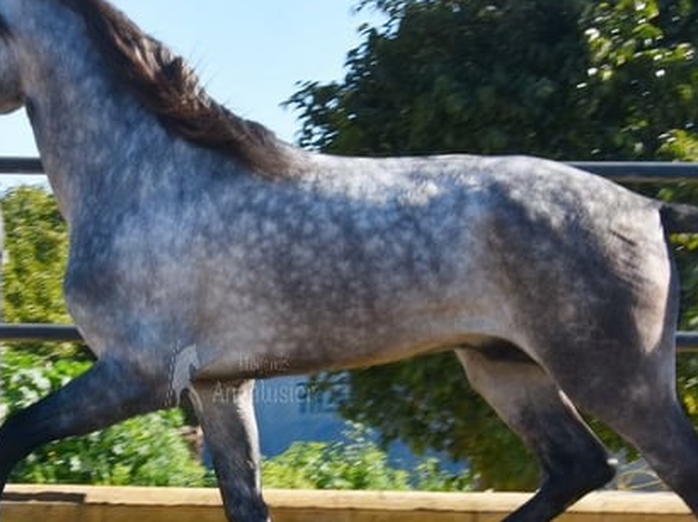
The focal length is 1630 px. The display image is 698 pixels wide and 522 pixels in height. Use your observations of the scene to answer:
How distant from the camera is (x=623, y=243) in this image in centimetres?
471

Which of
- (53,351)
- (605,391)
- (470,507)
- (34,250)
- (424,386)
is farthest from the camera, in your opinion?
(34,250)

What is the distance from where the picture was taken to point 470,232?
4708 millimetres

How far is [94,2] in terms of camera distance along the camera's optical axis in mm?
5189

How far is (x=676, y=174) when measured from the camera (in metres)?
5.39

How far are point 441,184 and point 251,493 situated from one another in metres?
1.12

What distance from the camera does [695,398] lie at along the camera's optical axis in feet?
28.0

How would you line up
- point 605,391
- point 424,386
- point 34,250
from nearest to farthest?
point 605,391, point 424,386, point 34,250

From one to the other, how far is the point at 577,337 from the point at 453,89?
4220 millimetres

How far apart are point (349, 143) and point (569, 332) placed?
14.4 ft

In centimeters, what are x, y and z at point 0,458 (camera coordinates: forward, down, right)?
(477, 58, -103)

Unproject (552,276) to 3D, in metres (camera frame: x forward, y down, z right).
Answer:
(4.65, 0.04, 0.58)

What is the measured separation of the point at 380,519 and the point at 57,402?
4.15 ft

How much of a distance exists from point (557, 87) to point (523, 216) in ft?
13.9

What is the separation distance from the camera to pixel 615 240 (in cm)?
471

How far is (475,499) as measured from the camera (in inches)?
217

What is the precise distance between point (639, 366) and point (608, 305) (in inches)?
7.6

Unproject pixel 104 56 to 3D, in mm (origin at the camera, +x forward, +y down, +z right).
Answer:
(5155, -643, -769)

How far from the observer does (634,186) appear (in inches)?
330

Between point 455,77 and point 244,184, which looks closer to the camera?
point 244,184

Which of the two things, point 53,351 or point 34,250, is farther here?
point 34,250

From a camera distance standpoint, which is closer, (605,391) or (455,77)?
(605,391)

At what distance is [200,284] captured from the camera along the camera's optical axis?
15.6ft
